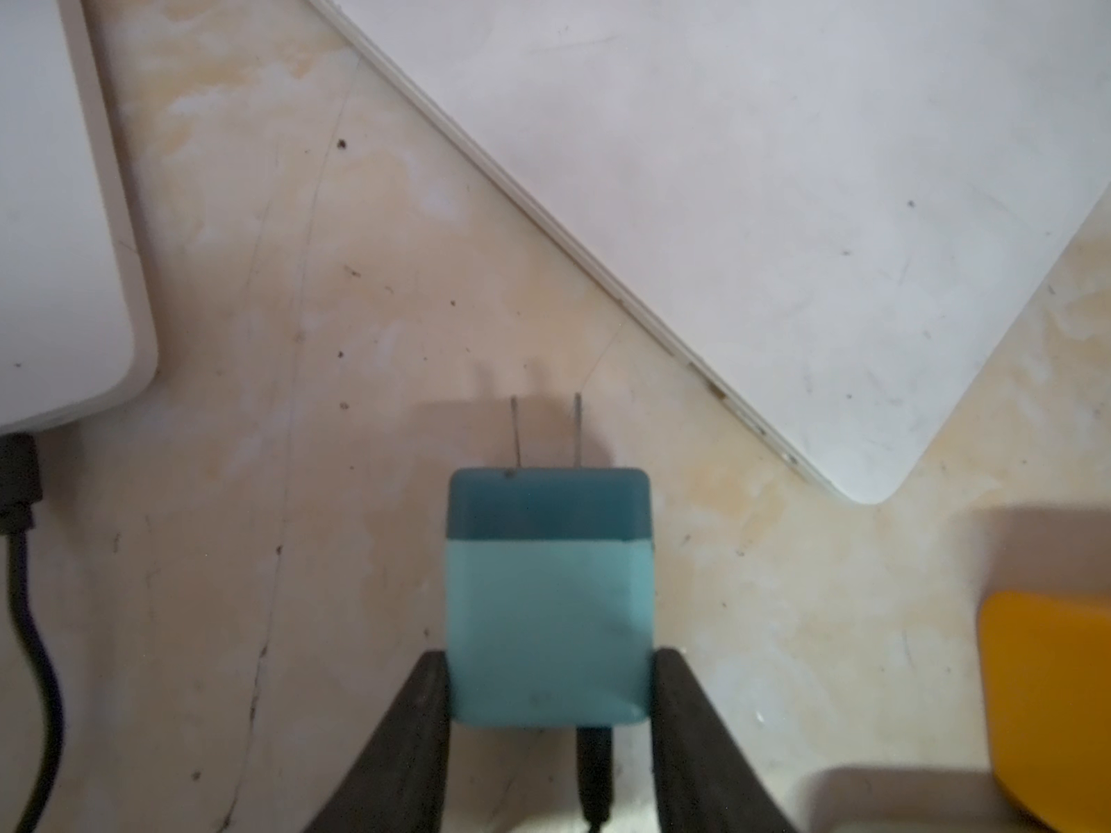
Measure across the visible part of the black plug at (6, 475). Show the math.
True size ≈ 2.0 cm
Edges: (0, 437), (16, 533)
Size in pixels = √((16 - 0)² + (533 - 437)²) = 97 px
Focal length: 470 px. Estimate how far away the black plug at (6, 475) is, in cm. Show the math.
Depth = focal length · true size / size in pixels = 470 · 2.0 / 97 = 9.7 cm
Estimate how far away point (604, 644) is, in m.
0.09
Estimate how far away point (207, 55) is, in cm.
12.9
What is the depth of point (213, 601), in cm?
10.8
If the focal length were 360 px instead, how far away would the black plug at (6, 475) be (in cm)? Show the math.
Depth = focal length · true size / size in pixels = 360 · 2.0 / 97 = 7.4 cm
